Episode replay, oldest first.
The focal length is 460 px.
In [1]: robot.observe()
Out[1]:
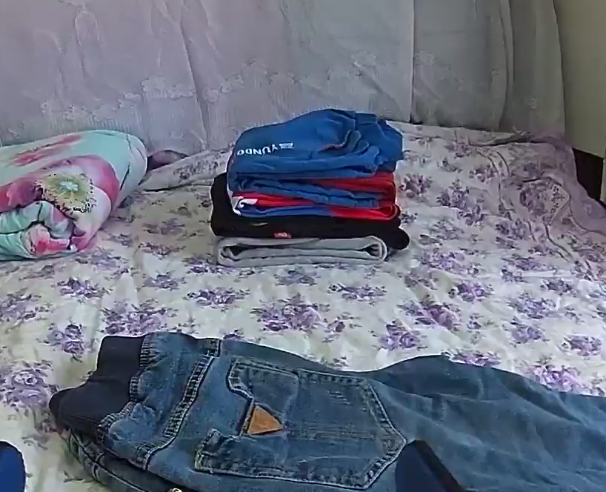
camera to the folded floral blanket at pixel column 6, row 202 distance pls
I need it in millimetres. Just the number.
541
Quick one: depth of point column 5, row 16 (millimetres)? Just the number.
748
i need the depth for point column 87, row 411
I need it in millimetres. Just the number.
252
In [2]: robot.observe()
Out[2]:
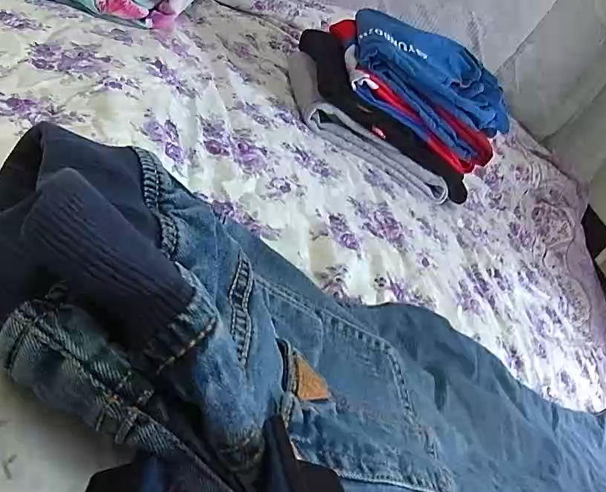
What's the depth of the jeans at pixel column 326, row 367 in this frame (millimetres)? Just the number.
198
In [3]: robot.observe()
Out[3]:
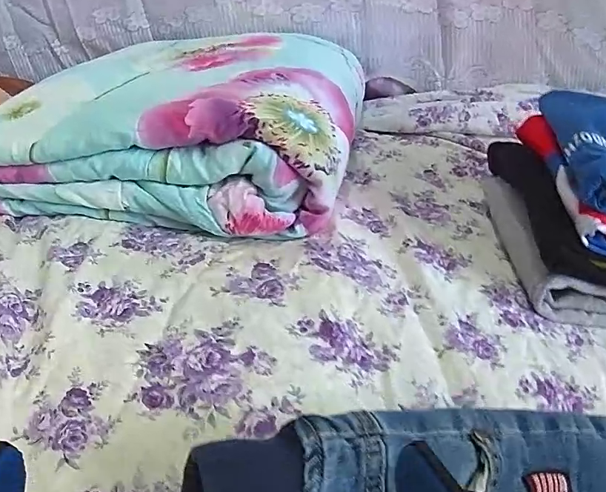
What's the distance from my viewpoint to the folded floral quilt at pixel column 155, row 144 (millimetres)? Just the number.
363
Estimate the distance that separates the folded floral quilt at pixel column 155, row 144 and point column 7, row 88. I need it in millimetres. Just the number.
485
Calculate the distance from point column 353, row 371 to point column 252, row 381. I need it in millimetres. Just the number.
60
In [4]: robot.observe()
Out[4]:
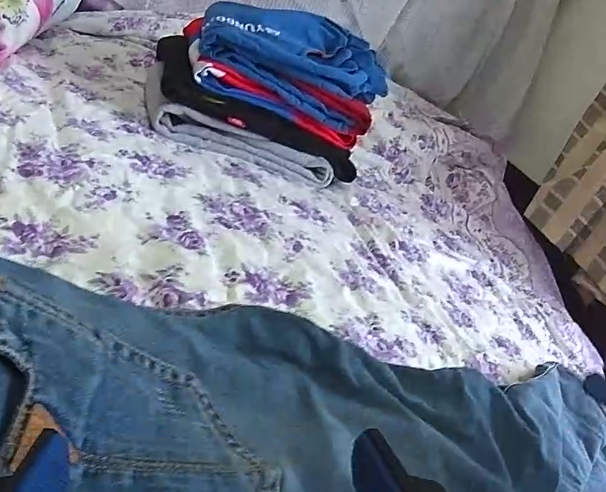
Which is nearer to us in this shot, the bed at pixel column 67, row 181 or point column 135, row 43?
bed at pixel column 67, row 181
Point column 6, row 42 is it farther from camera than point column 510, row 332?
No
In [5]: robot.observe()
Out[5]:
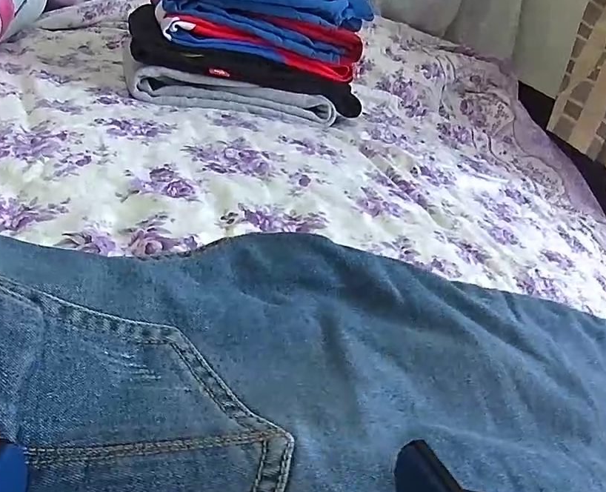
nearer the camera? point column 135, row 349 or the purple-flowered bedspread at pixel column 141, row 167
point column 135, row 349
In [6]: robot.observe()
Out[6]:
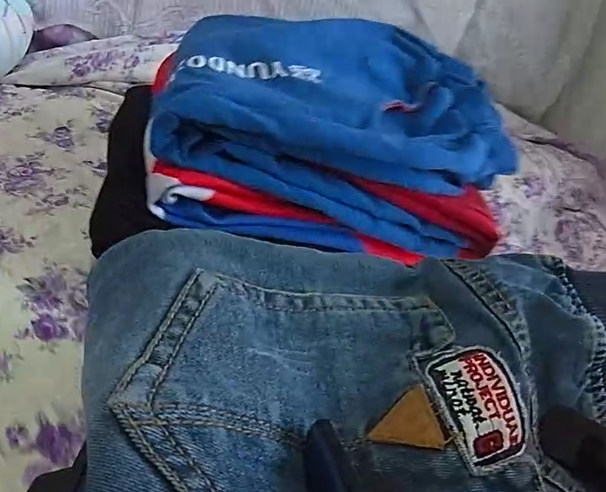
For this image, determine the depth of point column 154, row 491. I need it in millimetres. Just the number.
87
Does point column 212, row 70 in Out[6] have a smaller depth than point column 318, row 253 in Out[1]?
Yes
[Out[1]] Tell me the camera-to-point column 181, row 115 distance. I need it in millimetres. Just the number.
933
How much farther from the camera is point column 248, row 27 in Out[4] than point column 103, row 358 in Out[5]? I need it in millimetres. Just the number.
362
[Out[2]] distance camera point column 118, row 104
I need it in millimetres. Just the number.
286
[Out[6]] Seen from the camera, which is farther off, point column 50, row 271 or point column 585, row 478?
point column 50, row 271
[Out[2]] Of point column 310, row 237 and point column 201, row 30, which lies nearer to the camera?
point column 310, row 237
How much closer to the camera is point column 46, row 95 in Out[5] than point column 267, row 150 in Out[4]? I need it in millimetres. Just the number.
158
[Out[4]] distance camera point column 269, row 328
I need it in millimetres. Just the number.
236
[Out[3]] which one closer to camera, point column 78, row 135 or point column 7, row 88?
point column 78, row 135
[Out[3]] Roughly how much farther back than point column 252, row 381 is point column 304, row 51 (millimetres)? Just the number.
321
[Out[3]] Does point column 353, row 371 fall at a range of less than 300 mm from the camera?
Yes
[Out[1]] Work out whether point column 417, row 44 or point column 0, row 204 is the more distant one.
point column 417, row 44
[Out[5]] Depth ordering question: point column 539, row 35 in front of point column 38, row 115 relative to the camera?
No
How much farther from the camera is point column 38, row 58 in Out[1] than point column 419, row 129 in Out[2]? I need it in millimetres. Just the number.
265
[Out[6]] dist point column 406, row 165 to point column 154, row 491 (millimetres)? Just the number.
206
